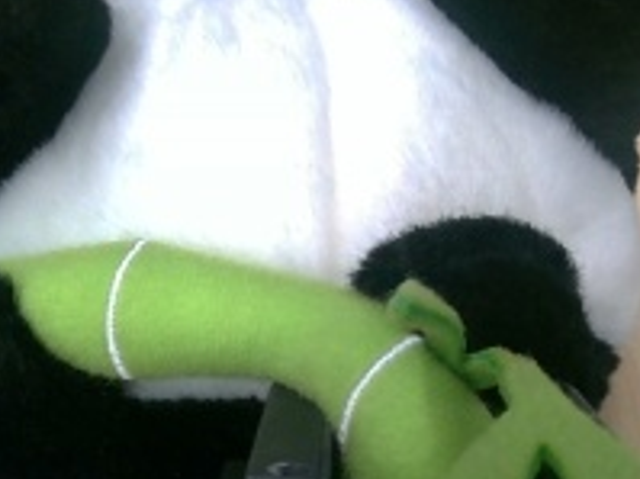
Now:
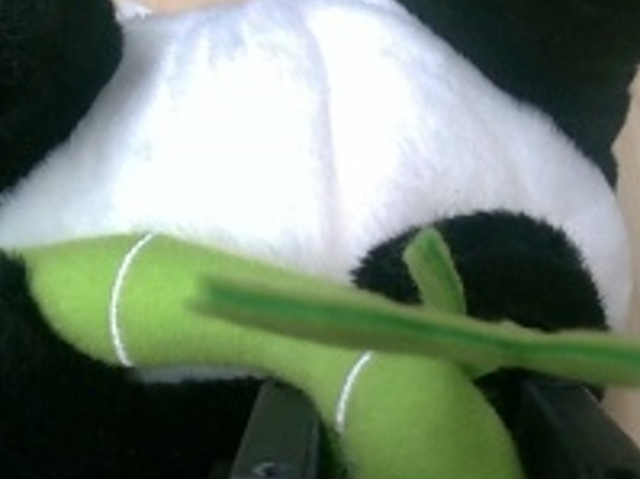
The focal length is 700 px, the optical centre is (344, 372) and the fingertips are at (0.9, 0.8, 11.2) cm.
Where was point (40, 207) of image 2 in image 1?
[25, 212]
